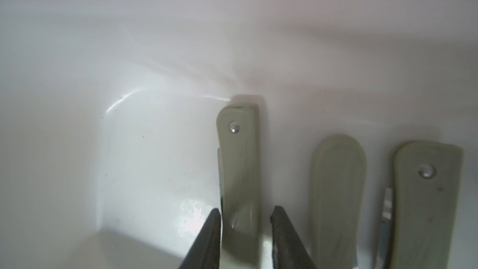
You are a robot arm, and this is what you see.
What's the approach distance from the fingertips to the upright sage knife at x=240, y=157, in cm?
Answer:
Still 0.9cm.
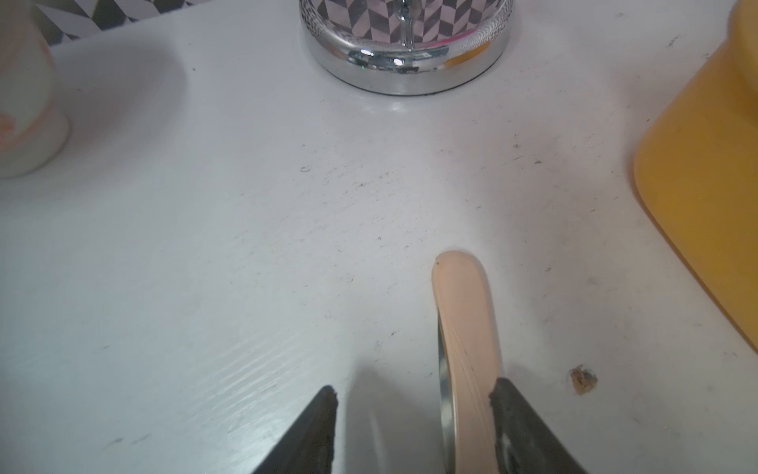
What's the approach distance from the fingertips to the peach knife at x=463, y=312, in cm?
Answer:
Still 2.7cm.
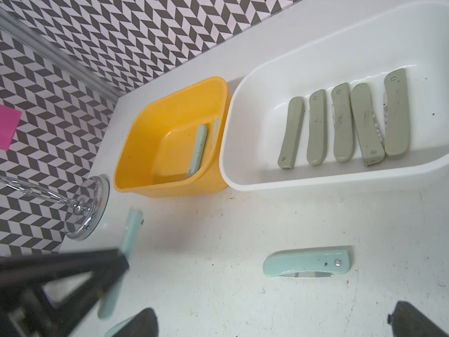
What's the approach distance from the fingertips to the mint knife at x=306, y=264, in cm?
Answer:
Still 12.0cm.
